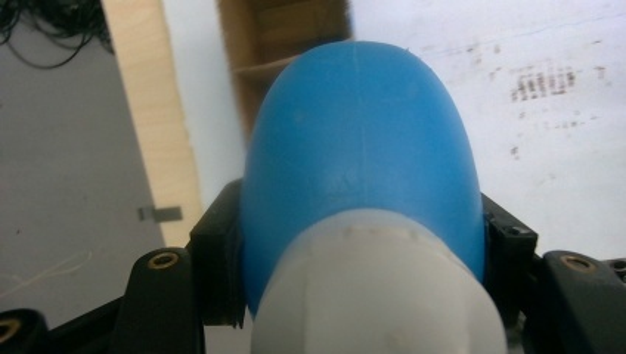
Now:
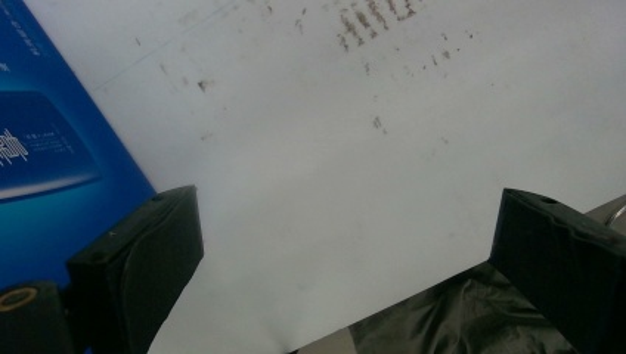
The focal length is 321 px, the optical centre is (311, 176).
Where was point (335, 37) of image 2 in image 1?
[510, 90]
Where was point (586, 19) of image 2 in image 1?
out of view
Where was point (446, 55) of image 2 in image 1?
[574, 124]
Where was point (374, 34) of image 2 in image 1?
[534, 97]
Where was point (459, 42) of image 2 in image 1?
[585, 119]
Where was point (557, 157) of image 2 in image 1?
[622, 213]
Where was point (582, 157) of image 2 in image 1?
out of view
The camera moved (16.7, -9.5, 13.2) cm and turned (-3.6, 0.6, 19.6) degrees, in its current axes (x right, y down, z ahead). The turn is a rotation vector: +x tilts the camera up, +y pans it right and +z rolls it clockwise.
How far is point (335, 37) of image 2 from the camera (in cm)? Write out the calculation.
Match in image 1: (510, 90)
Lens distortion: small
Without the rotation = (510, 90) rotated by (3.6, -0.6, -19.6) degrees = (466, 6)
Parallax in x = 466 - 335 = 131 px
Pixels from centre = 466 - 311 = 155 px
Depth = (focal length * move right - pixels from centre * move ahead) / parallax = (321 * 16.7 - 155 * 13.2) / 131 = (5360.7 - 2046) / 131 = 3314.7 / 131 = 25.3 cm
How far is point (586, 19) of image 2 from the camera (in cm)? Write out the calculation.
Match in image 1: out of view, so can't triangulate
Depth ~ 24.6 cm
